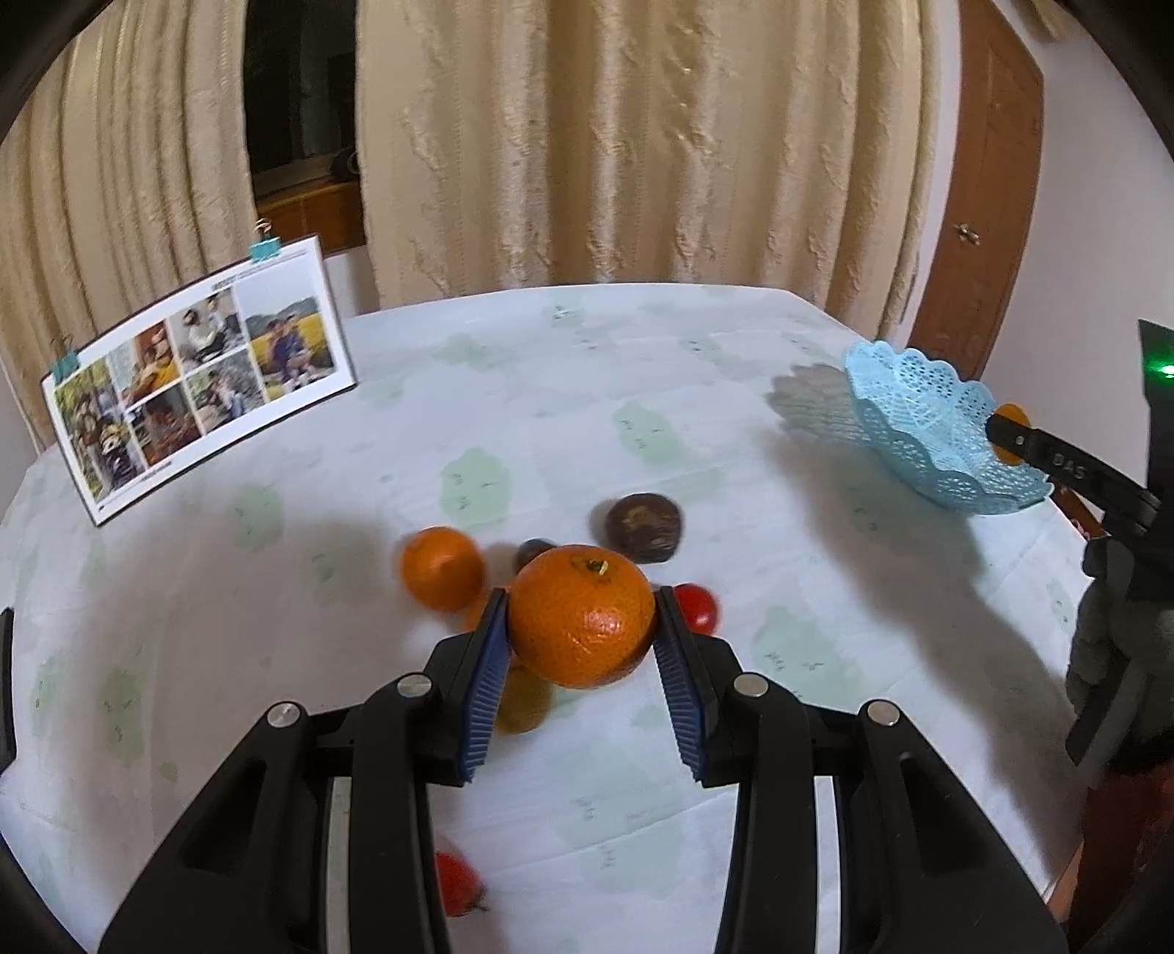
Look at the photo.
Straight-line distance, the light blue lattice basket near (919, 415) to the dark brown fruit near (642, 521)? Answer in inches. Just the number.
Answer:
12.8
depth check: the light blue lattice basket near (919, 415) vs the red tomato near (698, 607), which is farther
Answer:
light blue lattice basket
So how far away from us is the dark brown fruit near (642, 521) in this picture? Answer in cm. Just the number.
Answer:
22.4
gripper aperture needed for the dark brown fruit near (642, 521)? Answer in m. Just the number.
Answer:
0.038
